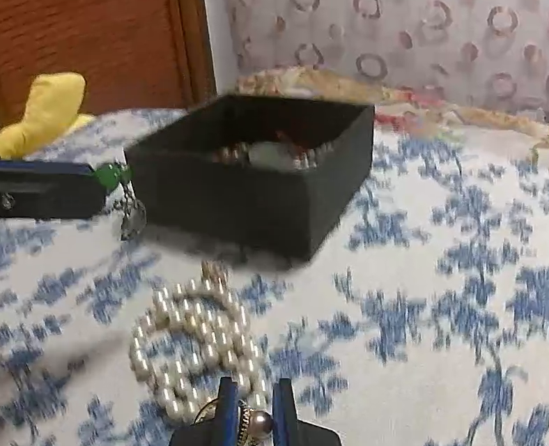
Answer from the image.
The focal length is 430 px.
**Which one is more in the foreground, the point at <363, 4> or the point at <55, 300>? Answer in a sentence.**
The point at <55, 300> is in front.

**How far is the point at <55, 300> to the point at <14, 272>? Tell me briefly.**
Looks like 5.7 cm.

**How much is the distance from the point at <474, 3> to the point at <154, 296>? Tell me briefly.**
approx 204.4 cm

